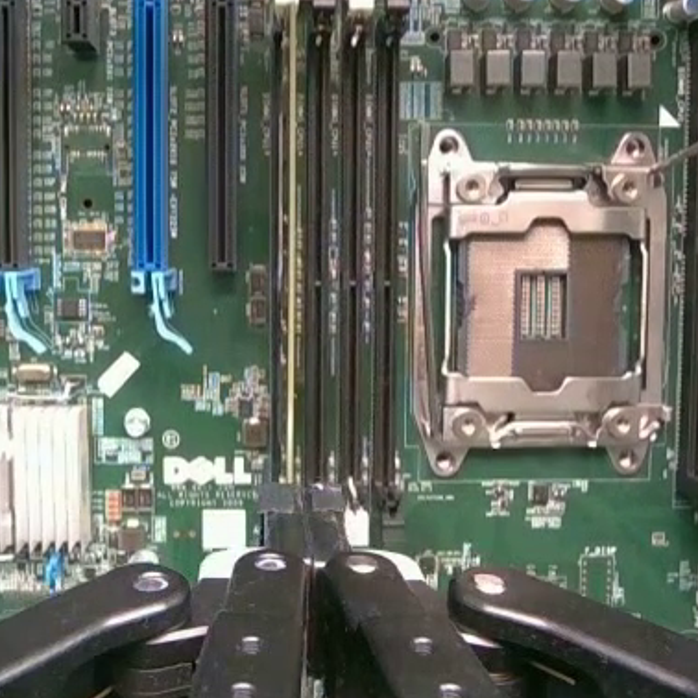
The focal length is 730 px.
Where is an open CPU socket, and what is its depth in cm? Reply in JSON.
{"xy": [545, 300], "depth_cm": 21.7}
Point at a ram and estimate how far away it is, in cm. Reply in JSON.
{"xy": [290, 253], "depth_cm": 20.0}
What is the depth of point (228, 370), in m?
0.220
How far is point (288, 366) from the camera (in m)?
0.201
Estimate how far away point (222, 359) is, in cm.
22.0
